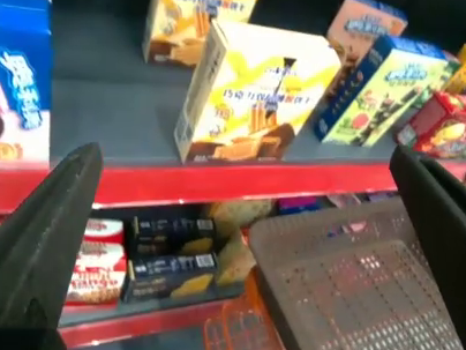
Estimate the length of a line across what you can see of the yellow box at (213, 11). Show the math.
Physical size ≈ 12.1 cm
Edges: (150, 4), (249, 15)
Size in pixels = √((249 − 150)² + (15 − 4)²) = 100 px
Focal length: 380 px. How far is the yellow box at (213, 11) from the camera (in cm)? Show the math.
Depth = focal length × physical size / size in pixels = 380 × 12.1 / 100 = 46.0 cm
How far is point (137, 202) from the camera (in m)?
0.370
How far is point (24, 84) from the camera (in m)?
0.247
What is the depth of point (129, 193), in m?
0.361
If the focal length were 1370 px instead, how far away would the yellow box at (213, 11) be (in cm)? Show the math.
Depth = focal length × physical size / size in pixels = 1370 × 12.1 / 100 = 165.8 cm
